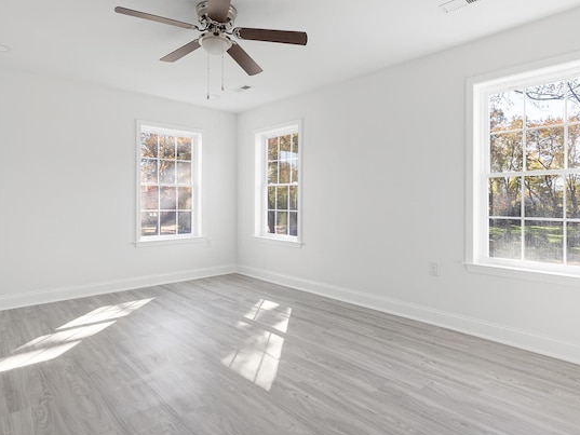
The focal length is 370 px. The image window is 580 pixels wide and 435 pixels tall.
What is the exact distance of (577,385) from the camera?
106 inches

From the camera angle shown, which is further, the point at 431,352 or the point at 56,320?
the point at 56,320

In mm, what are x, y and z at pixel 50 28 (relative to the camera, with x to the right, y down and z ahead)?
(-2133, -1680, 3122)

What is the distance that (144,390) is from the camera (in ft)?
8.07

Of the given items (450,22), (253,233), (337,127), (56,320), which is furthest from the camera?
(253,233)

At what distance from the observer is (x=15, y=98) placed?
4.13m

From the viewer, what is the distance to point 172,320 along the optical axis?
3865mm

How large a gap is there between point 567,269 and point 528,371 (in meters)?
0.96

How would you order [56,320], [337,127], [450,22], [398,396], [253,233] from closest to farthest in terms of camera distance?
[398,396], [450,22], [56,320], [337,127], [253,233]

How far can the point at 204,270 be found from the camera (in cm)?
599

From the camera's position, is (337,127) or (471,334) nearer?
(471,334)

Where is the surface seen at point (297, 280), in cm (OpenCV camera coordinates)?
(10, 90, 535)

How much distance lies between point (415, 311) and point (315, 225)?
1.70 metres

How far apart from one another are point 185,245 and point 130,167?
1458mm

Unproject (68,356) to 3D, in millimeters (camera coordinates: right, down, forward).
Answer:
(-1797, 1128, 2935)

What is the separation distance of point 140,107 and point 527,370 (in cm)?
530

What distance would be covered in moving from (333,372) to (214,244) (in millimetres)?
3782

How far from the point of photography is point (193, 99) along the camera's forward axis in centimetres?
544

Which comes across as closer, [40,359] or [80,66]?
[40,359]

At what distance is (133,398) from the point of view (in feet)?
7.72

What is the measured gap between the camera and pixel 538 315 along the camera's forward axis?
3.26m

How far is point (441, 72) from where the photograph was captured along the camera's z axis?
3.78 m

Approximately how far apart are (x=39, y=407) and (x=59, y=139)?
3.38 meters
